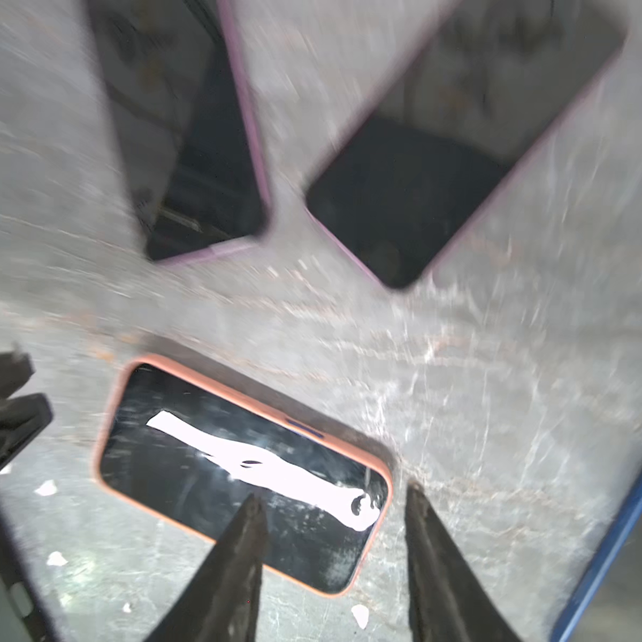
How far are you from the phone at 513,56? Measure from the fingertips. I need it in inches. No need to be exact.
7
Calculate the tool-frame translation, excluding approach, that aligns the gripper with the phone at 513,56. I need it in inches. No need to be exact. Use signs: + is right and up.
[3, 4]
